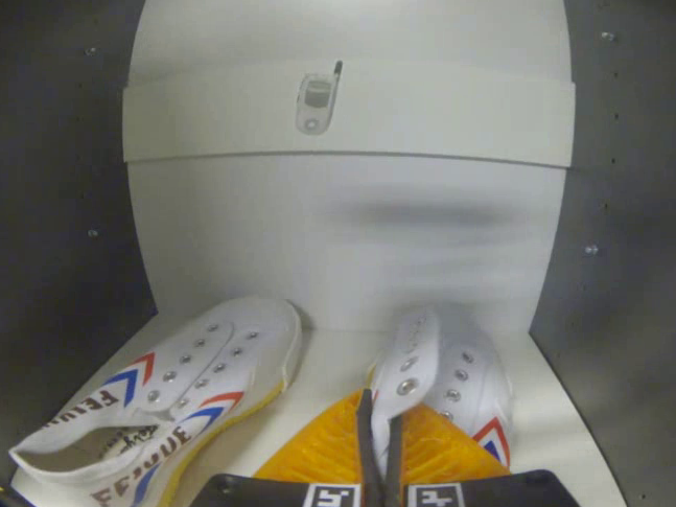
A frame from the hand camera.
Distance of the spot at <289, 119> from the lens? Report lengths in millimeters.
218
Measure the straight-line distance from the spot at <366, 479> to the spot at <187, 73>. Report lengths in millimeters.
294
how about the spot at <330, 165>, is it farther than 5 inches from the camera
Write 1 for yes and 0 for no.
1
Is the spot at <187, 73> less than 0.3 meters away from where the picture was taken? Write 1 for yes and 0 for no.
1
